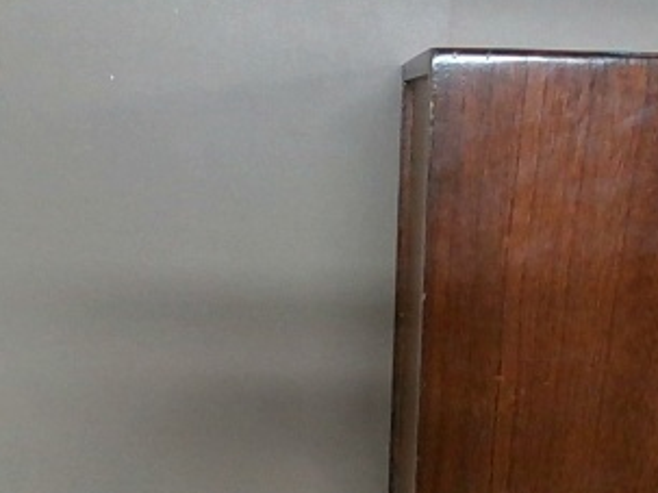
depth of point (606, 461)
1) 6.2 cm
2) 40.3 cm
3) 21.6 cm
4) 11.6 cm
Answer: 2) 40.3 cm
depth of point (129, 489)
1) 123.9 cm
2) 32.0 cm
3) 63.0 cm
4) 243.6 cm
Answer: 3) 63.0 cm
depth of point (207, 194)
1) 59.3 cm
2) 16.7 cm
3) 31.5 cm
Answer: 1) 59.3 cm
